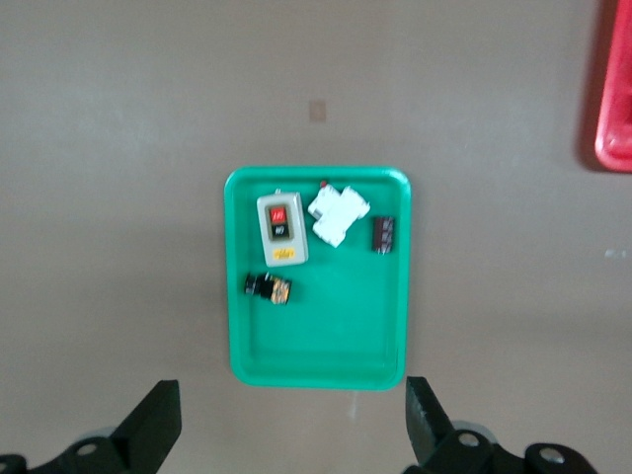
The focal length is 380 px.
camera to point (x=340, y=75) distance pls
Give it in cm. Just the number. 53.4
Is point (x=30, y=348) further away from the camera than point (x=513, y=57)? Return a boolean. true
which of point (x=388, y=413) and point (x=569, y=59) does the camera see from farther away point (x=388, y=413)
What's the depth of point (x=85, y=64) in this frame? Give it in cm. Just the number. 55.8
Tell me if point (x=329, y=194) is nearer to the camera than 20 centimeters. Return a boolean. false
